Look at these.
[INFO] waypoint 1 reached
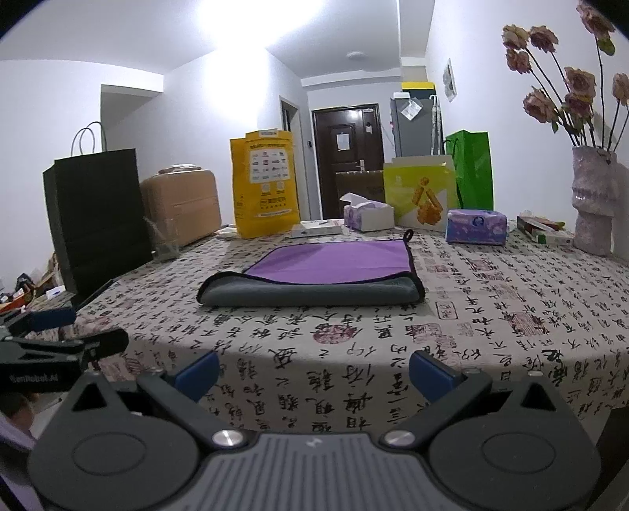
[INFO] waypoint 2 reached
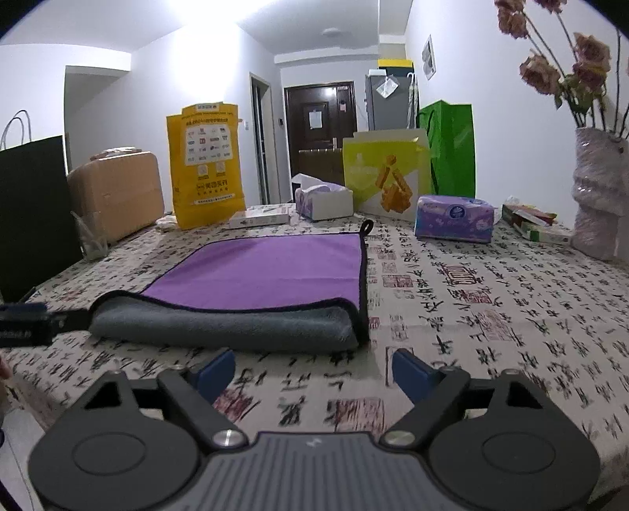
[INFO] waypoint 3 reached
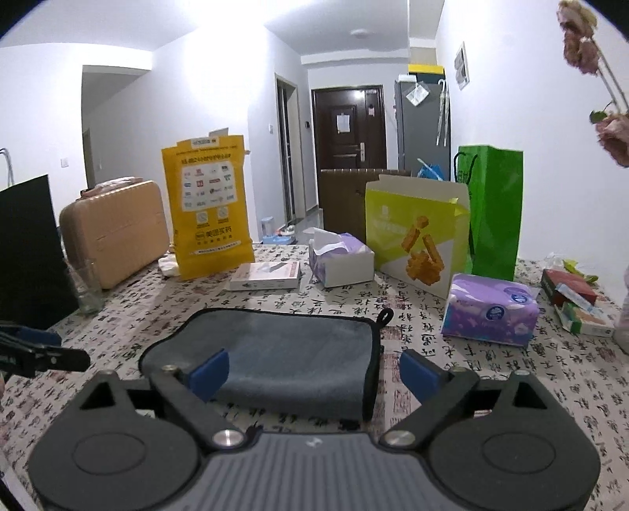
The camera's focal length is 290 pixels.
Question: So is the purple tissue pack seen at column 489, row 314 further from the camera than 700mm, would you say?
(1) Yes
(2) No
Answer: 2

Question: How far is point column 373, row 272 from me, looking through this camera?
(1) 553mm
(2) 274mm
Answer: 1

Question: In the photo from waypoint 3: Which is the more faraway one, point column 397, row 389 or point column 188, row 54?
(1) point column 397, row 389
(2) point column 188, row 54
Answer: 2

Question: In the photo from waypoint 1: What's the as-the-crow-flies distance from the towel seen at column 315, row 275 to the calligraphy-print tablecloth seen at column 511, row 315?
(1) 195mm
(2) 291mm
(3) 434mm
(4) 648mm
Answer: 2

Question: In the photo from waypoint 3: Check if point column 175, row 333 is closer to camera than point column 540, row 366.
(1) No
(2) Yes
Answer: 1

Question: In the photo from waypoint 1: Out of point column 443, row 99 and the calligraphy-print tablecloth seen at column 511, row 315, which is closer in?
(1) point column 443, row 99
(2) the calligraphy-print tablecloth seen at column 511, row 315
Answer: 2

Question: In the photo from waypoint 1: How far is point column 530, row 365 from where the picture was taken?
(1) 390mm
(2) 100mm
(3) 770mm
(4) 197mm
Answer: 4

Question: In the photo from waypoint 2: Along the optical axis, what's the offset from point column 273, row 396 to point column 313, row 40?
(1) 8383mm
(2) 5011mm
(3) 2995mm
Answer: 3

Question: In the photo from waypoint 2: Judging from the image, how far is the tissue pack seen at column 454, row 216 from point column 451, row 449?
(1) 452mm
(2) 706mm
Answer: 1

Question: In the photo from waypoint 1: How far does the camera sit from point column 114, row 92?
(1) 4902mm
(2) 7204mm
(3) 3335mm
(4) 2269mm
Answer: 4

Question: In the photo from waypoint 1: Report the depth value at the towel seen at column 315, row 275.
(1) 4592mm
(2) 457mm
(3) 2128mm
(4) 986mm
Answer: 2

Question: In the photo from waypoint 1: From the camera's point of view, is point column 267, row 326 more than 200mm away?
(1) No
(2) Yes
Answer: 2

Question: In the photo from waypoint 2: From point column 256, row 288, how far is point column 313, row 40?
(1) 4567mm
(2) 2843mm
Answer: 1

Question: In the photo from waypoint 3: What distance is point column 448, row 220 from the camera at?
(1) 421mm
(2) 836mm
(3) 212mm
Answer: 1

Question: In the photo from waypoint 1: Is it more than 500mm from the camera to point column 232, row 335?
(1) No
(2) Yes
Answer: 1

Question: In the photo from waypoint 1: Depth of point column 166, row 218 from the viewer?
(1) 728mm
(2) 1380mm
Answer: 1

